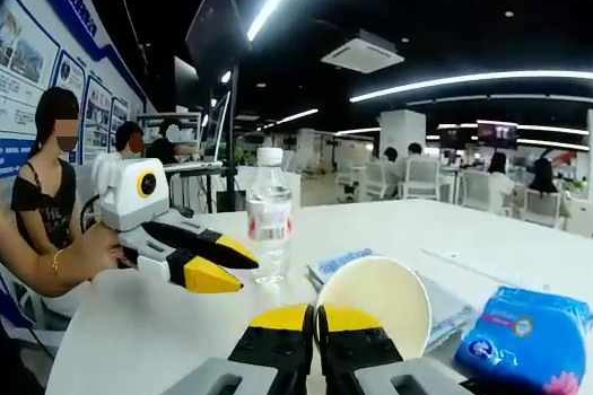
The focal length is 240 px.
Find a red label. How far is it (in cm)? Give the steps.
Location: (269, 217)
Endpoints: (249, 222), (292, 220)
Apparent size = √((292 − 249)² + (222 − 220)²) = 43 px
Physical size ≈ 5.3 cm
Distance from the camera = focal length × physical size ÷ apparent size = 240 × 5.3 ÷ 43 = 29.6 cm
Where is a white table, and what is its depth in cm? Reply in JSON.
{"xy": [131, 341], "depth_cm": 15.5}
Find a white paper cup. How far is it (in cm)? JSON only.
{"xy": [380, 301], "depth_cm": 12.9}
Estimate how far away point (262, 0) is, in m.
2.020
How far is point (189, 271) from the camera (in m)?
0.174
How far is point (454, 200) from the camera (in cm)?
310.7
